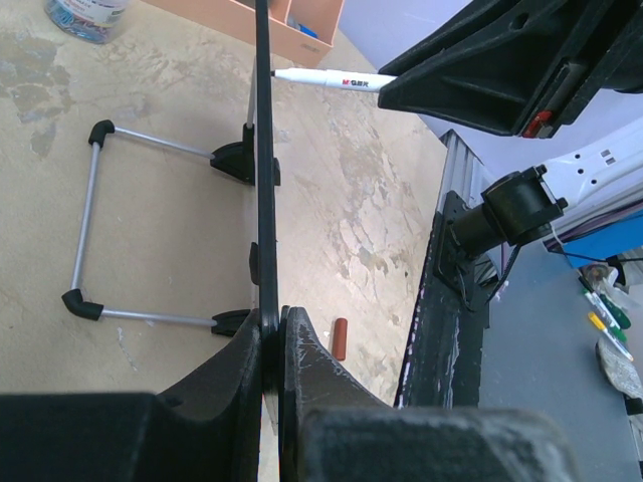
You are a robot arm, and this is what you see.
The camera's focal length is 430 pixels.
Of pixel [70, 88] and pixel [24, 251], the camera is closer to pixel [24, 251].
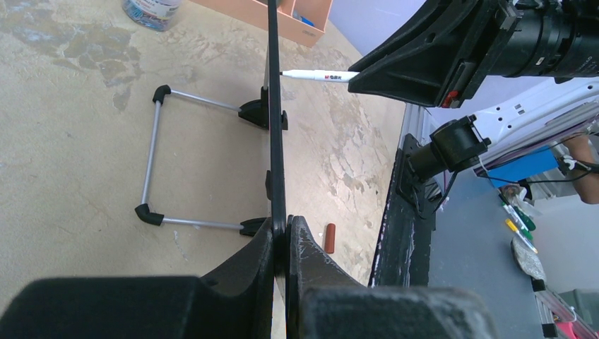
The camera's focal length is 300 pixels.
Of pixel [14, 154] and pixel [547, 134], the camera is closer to pixel [14, 154].
